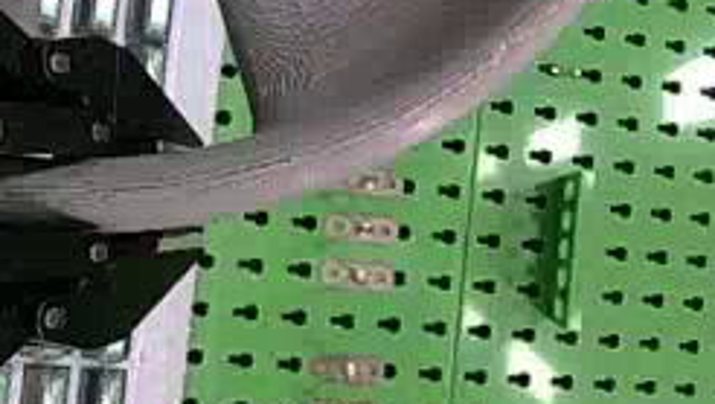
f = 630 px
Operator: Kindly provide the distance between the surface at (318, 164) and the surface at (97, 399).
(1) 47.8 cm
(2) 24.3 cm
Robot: 1
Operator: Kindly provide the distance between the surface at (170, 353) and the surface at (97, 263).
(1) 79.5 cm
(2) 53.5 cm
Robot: 2
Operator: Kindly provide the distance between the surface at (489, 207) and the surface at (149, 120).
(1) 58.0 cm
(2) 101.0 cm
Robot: 1
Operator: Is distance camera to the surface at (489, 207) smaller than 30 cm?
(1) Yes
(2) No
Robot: 2
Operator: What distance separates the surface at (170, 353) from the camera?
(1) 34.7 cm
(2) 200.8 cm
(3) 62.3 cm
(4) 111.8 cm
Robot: 3
